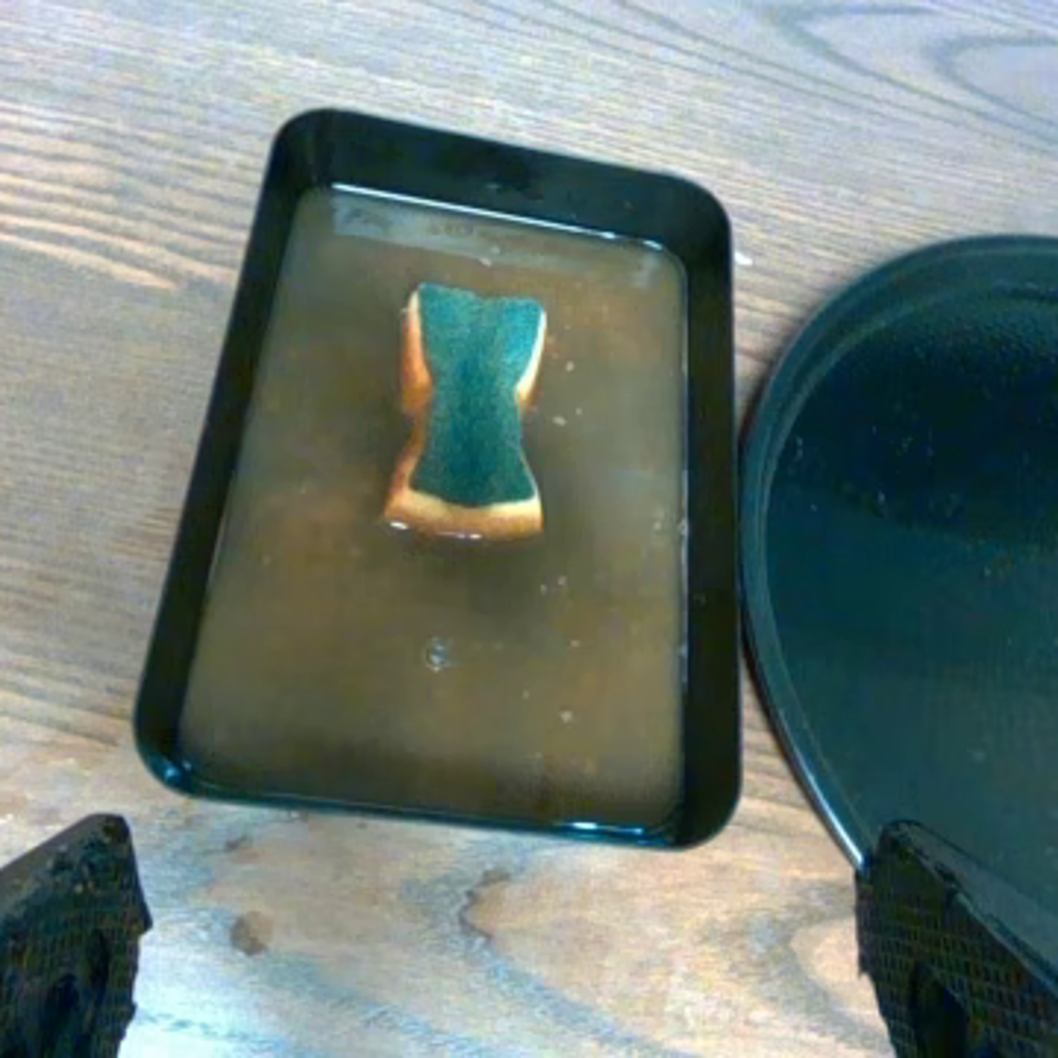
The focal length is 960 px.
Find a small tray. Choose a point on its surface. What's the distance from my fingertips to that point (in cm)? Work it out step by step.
Where the fingertips would meet: at (496, 868), depth ≈ 9.5 cm
Small tray: at (454, 680), depth ≈ 33.2 cm
Ahead = object depth - fingertip depth = 33.2 - 9.5 = 23.7 cm
Right of the fingertips ≈ -1.7 cm
Down from the fingertips ≈ 1.8 cm
Total distance = sqrt(ahead^2 + right^2 + down^2) = sqrt(23.7^2 + (-1.7)^2 + 1.8^2) = 23.8 cm
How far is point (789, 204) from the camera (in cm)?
45.3
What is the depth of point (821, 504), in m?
0.386
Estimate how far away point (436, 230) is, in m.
0.402
